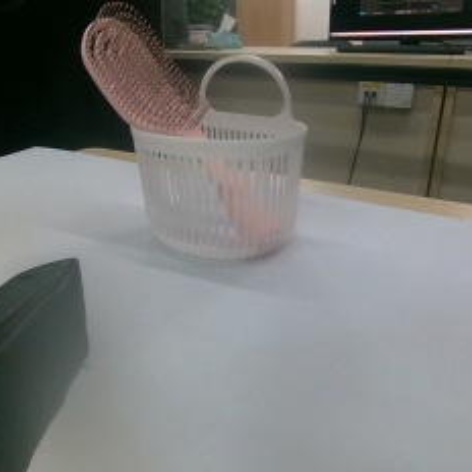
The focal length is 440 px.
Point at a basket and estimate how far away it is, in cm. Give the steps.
Position in the image: (218, 178)
Opposite edges: (141, 175), (302, 145)
Size in pixels = √((302 − 141)² + (175 − 145)²) = 164 px
Physical size ≈ 12.4 cm
Distance from the camera = focal length × physical size ÷ size in pixels = 440 × 12.4 ÷ 164 = 33.3 cm
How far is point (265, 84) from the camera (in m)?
1.567
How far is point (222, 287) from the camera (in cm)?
30.8
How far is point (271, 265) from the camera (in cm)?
33.4
